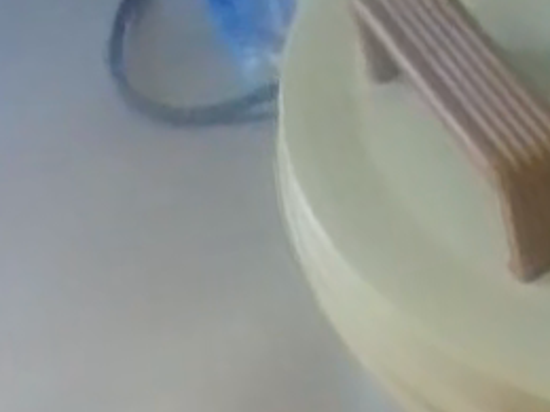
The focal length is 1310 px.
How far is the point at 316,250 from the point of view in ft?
1.459

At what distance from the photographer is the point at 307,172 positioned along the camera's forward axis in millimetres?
461

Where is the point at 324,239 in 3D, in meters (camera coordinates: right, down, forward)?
(0.017, 0.011, 0.445)

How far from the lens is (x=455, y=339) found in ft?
1.332

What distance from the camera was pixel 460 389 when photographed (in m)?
0.404

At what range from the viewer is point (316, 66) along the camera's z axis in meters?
0.487

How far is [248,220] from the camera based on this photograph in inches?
22.77

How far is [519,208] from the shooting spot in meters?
0.391

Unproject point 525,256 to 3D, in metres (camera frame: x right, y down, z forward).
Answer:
(0.076, 0.016, 0.397)

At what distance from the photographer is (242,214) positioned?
0.582 metres

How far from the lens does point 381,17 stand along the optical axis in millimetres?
445
